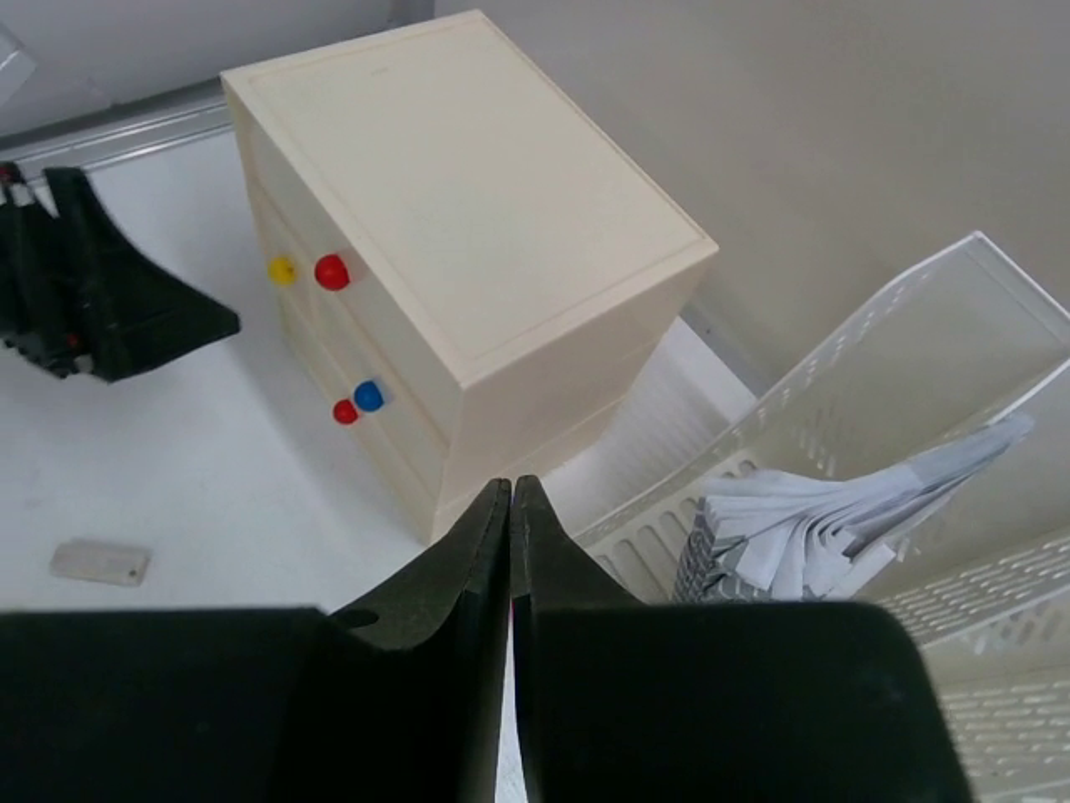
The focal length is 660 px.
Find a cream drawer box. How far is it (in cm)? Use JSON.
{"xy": [480, 246], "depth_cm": 32.3}
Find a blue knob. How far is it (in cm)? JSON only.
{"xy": [370, 400], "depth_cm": 40.1}
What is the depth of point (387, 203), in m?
0.325
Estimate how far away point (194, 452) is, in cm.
48.7
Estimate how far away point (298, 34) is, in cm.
75.7
